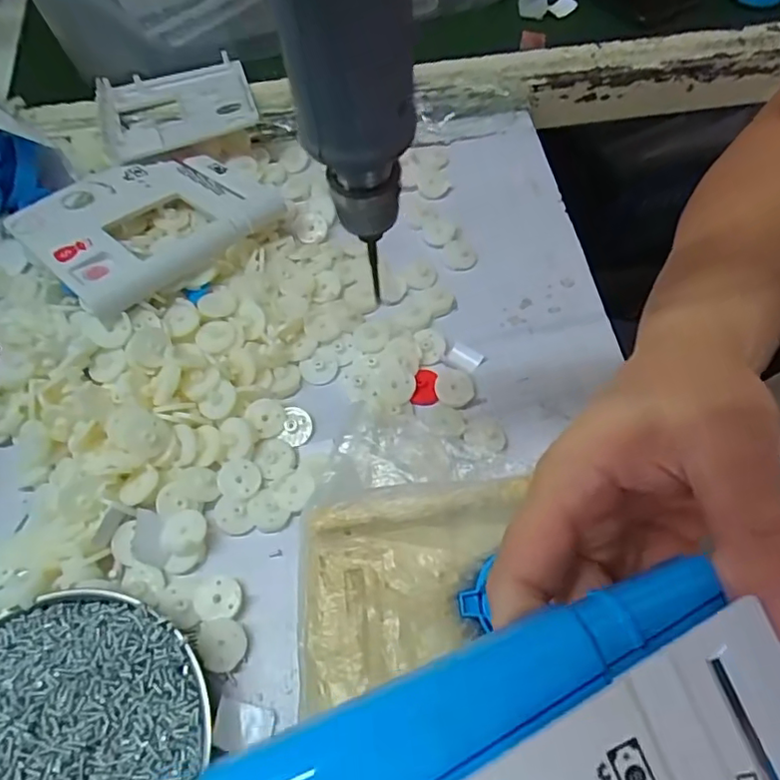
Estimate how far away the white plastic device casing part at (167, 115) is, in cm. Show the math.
Edge pixels: (100, 124), (251, 92)
Real size ≈ 12.3 cm
Size in pixels = √((251 − 100)² + (124 − 92)²) = 154 px
Focal length ≈ 580 px
Depth = focal length × real size / size in pixels = 580 × 12.3 / 154 = 46.3 cm
